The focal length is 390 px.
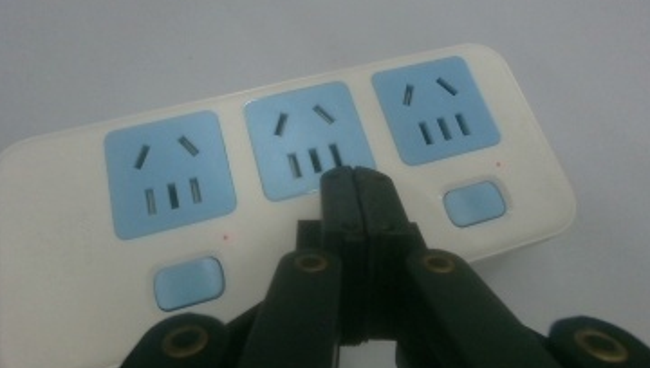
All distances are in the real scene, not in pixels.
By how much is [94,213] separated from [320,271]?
7.4cm

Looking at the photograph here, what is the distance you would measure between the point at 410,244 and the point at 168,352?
0.046 m

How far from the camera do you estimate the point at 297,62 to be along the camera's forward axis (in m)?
0.162

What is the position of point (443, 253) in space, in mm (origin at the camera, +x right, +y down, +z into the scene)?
(22, 13, 74)

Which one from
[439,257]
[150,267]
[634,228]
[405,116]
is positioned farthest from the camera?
[634,228]

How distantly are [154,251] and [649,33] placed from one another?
8.93 inches

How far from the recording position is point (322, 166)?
0.117 meters

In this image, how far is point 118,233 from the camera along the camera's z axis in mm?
106

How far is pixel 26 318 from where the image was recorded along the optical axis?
98 millimetres

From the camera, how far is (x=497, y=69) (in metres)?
0.133

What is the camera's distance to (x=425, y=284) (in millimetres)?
66

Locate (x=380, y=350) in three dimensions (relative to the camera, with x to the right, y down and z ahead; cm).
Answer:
(1.8, 5.4, 12.8)

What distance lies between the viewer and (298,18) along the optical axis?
169 mm

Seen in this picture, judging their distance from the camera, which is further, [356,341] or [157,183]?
[157,183]

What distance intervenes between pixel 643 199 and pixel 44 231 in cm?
20.6

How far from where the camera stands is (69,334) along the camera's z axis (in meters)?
0.098

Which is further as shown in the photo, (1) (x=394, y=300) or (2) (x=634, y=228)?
(2) (x=634, y=228)

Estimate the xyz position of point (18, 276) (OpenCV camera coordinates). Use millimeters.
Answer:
(-80, 24, 101)

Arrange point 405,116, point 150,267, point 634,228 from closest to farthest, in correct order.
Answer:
point 150,267
point 405,116
point 634,228

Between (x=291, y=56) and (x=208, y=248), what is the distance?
91 millimetres

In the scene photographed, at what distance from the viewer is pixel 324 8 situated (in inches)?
6.76

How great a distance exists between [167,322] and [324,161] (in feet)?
0.223

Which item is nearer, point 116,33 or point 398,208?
point 398,208
